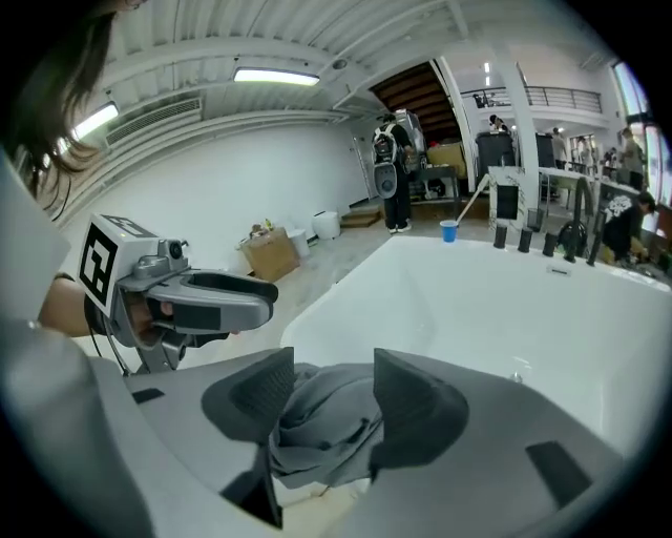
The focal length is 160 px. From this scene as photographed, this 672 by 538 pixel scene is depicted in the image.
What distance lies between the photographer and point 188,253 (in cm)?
189.2

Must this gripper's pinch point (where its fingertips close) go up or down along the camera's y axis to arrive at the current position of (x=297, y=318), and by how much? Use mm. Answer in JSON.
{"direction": "down", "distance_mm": 94}

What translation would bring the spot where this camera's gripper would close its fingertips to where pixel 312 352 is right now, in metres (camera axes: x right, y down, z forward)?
(-0.054, 0.188, 0.337)

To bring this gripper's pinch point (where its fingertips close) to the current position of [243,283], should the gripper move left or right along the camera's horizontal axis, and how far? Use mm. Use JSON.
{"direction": "left", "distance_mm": 91}

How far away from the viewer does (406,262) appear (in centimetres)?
69.4

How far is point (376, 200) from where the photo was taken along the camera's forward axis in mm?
3940

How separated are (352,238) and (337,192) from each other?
1541 millimetres

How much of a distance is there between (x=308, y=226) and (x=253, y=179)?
1371 millimetres

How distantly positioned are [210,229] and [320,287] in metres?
1.977

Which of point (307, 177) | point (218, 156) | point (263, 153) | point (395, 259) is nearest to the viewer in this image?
point (395, 259)

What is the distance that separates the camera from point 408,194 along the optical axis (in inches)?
79.78

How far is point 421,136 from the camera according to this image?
208.3 centimetres

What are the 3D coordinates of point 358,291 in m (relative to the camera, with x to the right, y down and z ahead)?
(0.096, 0.073, 0.580)

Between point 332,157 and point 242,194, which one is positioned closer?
point 242,194

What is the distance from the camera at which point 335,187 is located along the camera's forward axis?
11.332 feet

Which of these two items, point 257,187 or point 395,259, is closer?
point 395,259

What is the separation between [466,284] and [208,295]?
77.0 centimetres

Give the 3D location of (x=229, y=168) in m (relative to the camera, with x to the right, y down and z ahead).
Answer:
(-1.667, -1.671, 2.019)

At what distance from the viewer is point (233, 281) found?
158 mm

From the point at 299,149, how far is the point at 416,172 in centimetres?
229.4

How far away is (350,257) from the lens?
208.4cm

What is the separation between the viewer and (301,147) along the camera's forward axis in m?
2.723

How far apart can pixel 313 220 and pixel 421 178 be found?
6.820 ft

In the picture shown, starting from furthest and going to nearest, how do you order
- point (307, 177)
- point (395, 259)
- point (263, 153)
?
1. point (307, 177)
2. point (263, 153)
3. point (395, 259)

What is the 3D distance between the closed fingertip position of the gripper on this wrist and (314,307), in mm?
400

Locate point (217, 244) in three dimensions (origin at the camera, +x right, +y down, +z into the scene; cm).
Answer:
(-182.0, -44.1, 217.1)
